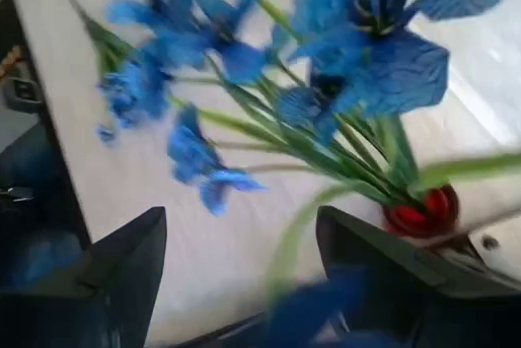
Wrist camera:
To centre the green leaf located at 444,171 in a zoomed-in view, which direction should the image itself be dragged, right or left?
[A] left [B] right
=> [A] left
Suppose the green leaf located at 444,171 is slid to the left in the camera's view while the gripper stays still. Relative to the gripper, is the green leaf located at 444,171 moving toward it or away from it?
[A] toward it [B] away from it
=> [A] toward it
